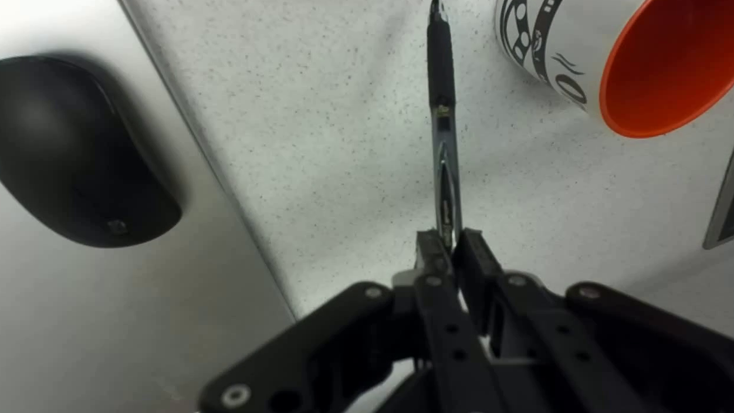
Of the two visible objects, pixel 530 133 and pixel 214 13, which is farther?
pixel 530 133

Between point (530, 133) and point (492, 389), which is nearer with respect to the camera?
point (492, 389)

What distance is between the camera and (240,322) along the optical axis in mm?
343

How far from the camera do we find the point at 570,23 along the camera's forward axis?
0.199 m

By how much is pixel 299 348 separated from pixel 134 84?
0.586ft

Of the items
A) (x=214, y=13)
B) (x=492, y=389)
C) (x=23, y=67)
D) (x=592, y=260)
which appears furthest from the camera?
(x=592, y=260)

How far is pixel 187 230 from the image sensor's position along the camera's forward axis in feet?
0.902

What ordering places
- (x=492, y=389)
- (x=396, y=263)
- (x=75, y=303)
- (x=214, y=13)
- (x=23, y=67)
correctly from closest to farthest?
(x=492, y=389) → (x=23, y=67) → (x=214, y=13) → (x=75, y=303) → (x=396, y=263)

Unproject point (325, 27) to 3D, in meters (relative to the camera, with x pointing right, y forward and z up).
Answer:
(-0.023, 0.237, 0.099)

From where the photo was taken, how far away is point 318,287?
36.6 cm

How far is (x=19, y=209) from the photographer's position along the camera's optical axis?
0.238m

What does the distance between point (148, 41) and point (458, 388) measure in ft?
0.730

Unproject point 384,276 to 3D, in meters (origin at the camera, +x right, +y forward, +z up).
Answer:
(0.015, 0.379, -0.061)

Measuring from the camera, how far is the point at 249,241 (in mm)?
295

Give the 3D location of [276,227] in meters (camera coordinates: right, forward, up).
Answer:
(-0.067, 0.315, -0.015)

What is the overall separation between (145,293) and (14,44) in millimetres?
168

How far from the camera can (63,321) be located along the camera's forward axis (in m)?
0.293

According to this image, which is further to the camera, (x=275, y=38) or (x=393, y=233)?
(x=393, y=233)

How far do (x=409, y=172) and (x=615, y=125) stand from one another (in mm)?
143

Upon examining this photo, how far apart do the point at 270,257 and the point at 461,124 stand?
0.174 meters

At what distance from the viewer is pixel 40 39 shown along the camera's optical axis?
193 mm

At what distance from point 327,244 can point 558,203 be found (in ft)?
0.680

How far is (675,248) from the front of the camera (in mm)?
472
